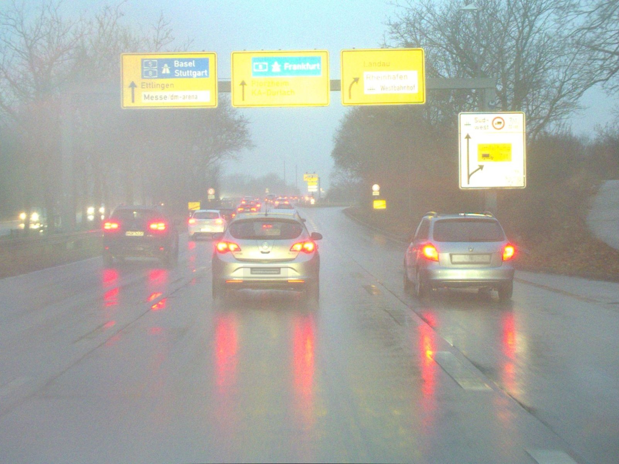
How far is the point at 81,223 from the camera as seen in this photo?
155 feet

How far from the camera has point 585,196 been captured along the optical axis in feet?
155

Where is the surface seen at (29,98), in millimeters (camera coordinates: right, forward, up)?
(-9905, 46674, 4677)

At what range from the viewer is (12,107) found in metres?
46.5

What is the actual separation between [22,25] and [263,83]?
28.5ft

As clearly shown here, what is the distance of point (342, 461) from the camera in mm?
47275

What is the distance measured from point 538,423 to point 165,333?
13.6 meters

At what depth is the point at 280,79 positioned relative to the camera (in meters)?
47.3

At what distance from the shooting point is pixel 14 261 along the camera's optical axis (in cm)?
3712

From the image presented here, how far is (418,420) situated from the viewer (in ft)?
156

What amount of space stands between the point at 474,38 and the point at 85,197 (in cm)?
1494

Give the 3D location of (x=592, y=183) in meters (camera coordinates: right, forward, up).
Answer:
(10.03, 47.12, 1.69)

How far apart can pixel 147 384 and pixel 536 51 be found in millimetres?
18158

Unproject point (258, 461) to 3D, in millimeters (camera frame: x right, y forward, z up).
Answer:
(-1824, 47144, -8092)

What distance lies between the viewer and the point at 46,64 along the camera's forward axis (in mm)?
46564

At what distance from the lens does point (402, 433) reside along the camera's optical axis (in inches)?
1869

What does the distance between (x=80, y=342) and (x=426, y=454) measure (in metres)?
12.9

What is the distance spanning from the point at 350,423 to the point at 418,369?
309cm
